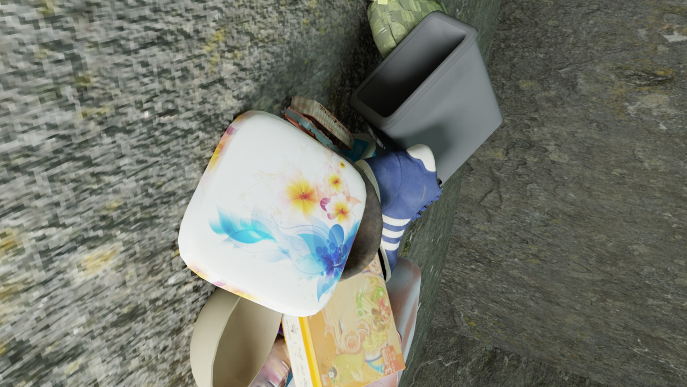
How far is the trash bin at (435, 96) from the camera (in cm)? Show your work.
Edge pixels: (475, 28), (378, 130)
Actual size across the line of sight ≈ 22.2 cm
Apparent size = sqrt((475 - 378)^2 + (130 - 28)^2) = 141 px
Focal length ≈ 490 px
Distance from the camera = focal length * actual size / apparent size = 490 * 22.2 / 141 = 77.1 cm
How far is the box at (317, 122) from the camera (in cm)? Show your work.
Edge pixels: (290, 104), (354, 141)
Actual size across the line of sight ≈ 10.1 cm
Apparent size = sqrt((354 - 290)^2 + (141 - 104)^2) = 74 px
Distance from the camera = focal length * actual size / apparent size = 490 * 10.1 / 74 = 66.9 cm
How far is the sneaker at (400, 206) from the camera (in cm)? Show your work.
Edge pixels: (358, 160), (388, 279)
Actual size across the line of sight ≈ 18.4 cm
Apparent size = sqrt((388 - 358)^2 + (279 - 160)^2) = 123 px
Distance from the camera = focal length * actual size / apparent size = 490 * 18.4 / 123 = 73.3 cm
